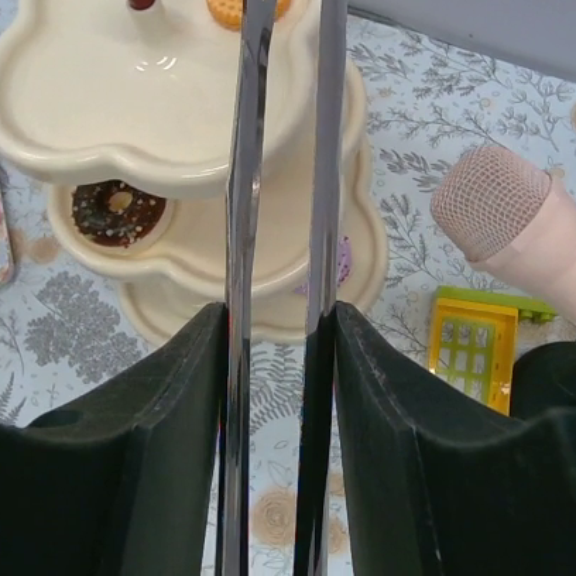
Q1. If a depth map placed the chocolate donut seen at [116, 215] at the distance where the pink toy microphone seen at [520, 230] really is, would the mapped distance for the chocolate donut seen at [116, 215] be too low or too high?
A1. Too low.

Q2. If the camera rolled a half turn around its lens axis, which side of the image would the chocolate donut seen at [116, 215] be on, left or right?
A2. Right.

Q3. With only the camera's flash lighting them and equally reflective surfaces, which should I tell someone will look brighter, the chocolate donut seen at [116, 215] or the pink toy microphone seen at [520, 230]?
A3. The pink toy microphone.

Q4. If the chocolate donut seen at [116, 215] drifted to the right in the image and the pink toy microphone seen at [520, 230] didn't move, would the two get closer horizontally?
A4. Yes.

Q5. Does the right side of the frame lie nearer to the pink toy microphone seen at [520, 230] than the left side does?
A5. Yes.

